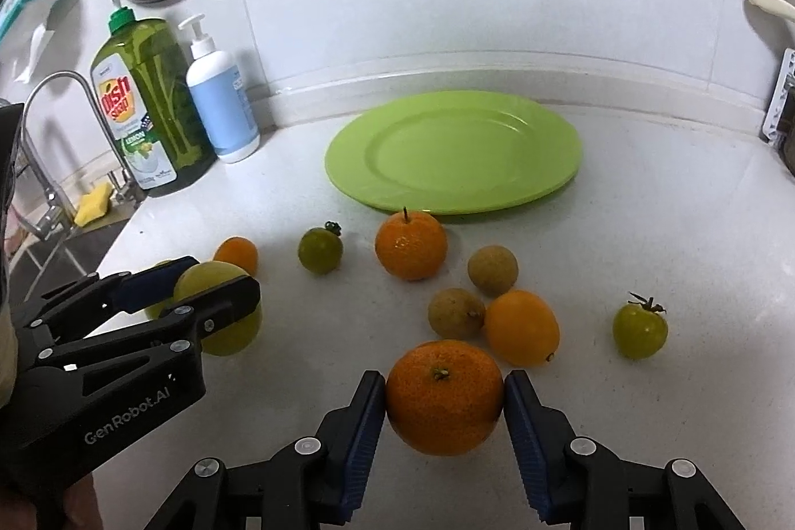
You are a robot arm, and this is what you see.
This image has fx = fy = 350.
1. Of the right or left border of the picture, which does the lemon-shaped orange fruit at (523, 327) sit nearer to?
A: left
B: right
B
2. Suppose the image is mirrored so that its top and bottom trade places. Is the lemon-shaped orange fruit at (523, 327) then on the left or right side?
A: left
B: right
B
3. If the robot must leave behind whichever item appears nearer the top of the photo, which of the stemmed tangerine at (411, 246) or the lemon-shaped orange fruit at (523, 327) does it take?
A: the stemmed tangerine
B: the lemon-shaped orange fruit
B
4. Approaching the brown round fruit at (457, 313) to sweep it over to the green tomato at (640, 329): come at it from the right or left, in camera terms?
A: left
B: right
A
